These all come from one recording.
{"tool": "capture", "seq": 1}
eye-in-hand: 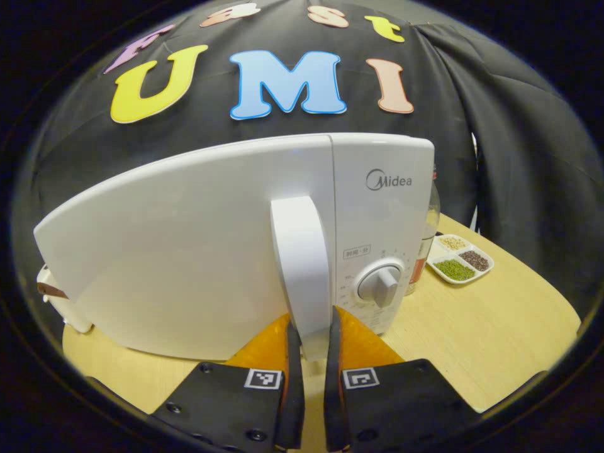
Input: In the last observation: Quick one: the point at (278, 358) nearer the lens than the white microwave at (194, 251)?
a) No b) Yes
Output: b)
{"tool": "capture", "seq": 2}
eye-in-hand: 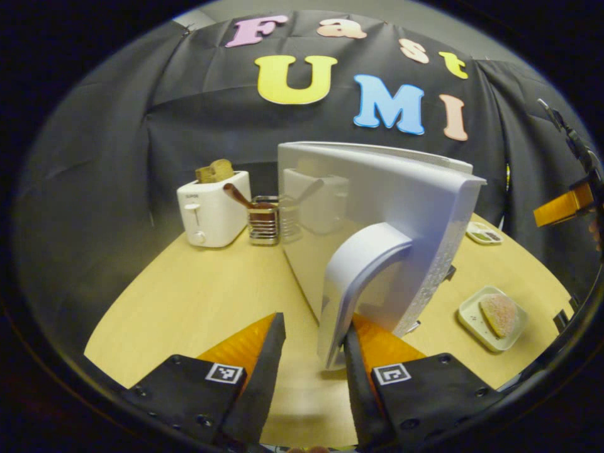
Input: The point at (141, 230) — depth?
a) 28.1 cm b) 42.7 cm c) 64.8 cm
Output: c)
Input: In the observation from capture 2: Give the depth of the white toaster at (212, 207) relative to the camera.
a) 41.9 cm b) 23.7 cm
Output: a)
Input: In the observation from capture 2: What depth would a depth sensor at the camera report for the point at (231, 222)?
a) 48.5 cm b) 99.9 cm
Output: a)
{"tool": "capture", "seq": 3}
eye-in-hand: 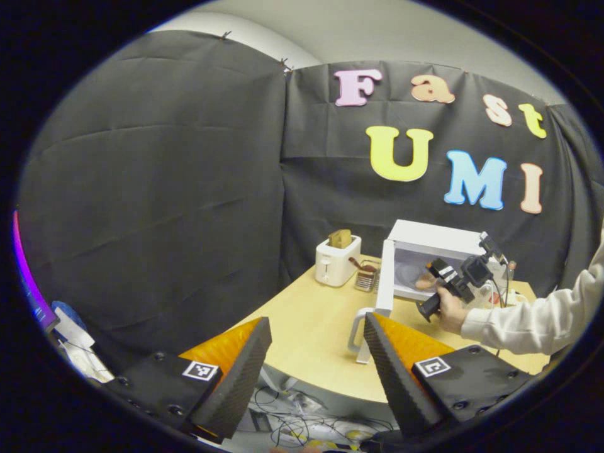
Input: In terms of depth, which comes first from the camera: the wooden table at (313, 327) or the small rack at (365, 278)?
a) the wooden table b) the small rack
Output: a)
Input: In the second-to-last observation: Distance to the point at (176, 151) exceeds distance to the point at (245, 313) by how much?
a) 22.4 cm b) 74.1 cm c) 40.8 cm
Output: c)
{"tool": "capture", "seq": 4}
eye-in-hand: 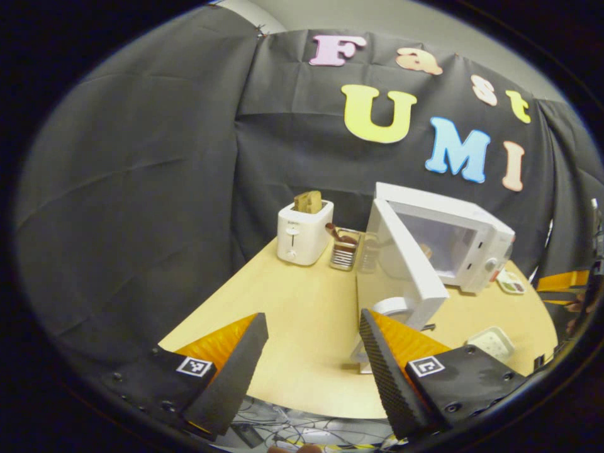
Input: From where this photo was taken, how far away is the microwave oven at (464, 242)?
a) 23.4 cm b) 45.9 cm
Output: b)
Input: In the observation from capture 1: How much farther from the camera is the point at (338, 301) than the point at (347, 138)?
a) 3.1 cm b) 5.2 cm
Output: b)
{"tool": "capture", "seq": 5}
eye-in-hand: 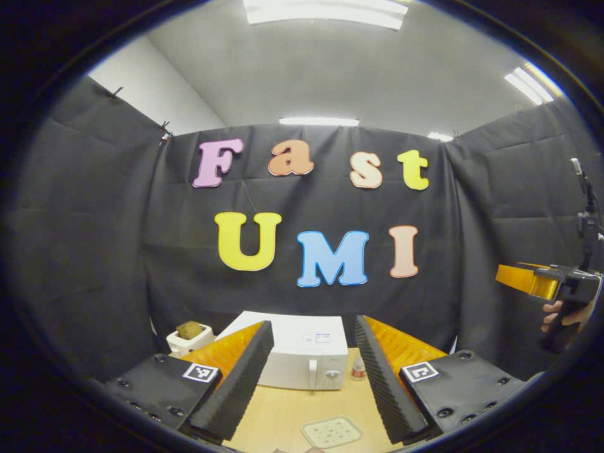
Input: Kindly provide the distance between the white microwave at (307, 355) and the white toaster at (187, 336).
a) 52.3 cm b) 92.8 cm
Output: a)
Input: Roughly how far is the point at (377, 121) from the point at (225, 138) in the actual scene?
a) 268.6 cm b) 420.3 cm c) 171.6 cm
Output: a)
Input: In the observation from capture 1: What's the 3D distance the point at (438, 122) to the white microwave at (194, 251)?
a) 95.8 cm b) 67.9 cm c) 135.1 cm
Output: a)
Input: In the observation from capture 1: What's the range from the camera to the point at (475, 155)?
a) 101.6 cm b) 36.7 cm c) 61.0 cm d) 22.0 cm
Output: c)
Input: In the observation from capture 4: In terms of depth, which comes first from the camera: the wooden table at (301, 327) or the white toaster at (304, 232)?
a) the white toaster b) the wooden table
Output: b)
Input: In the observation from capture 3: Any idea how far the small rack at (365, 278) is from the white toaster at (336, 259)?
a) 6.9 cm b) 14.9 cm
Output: b)
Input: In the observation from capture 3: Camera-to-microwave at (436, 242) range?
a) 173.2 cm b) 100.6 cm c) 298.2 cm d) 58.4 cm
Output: d)
